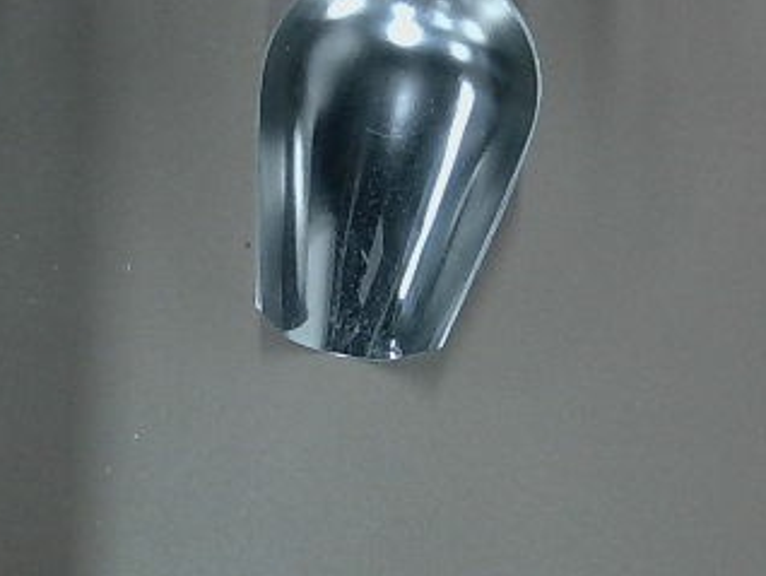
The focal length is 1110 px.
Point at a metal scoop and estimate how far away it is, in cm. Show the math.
Location: (401, 63)
Edge pixels: (291, 9), (522, 19)
Apparent span = sqrt((522 - 291)^2 + (19 - 9)^2) = 231 px
True span: about 8.0 cm
Distance from the camera = focal length * true span / apparent span = 1110 * 8.0 / 231 = 38.4 cm
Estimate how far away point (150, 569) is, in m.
0.423
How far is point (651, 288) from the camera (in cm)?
43.0
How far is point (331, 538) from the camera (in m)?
0.425
